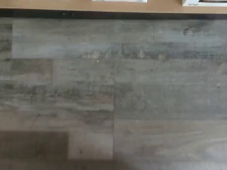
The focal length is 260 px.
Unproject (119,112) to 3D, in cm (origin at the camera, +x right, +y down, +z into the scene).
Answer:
(1.5, 6.6, 63.1)

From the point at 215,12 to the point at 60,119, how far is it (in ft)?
1.392

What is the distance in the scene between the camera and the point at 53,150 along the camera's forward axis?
63.7cm

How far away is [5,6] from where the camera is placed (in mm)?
580

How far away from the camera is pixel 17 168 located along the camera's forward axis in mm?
641

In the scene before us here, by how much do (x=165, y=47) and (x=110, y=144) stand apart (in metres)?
0.268

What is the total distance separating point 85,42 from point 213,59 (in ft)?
1.018

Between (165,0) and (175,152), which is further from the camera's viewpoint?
(175,152)

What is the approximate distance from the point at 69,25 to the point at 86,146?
0.292 metres

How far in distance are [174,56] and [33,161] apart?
0.417m

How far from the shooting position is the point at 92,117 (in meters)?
0.634

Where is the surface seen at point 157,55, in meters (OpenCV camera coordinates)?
(0.105, -0.070, 0.634)

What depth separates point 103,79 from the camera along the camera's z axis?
63.6 cm

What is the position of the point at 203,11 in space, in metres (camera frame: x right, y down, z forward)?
(0.192, -0.158, 0.565)

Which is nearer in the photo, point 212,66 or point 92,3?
point 92,3

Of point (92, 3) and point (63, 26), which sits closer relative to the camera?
point (92, 3)

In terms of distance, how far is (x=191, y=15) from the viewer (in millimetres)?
605

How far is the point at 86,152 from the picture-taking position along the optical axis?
63.3cm

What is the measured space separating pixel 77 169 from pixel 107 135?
107 millimetres

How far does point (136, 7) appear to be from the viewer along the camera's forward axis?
0.571m

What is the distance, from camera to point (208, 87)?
626 millimetres
